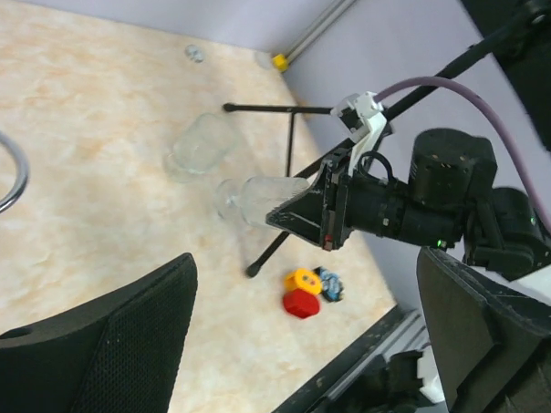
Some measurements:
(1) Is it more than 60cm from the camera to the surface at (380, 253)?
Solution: Yes.
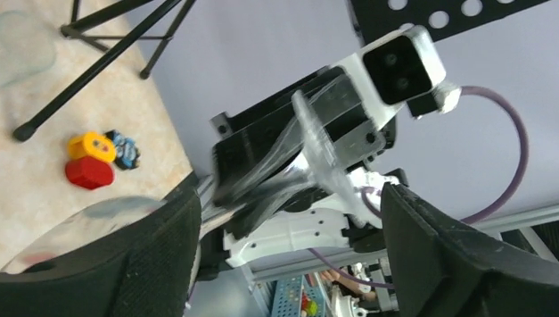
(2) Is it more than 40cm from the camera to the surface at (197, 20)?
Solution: Yes.
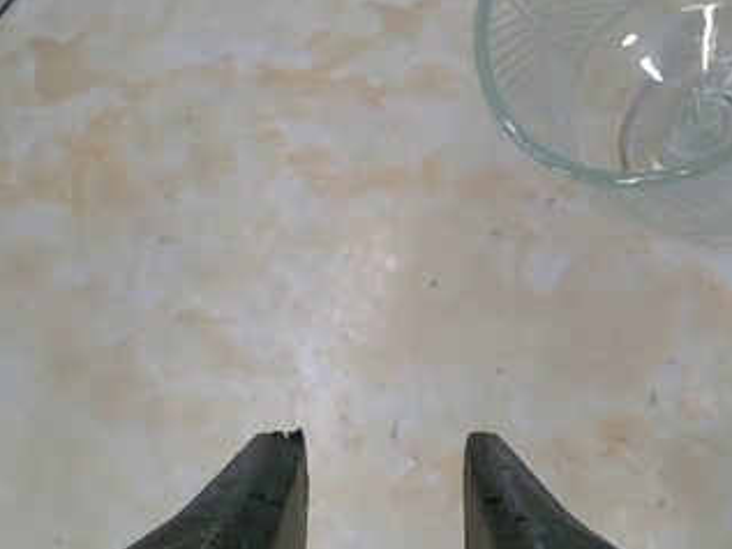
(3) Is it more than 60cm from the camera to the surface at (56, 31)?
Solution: No.
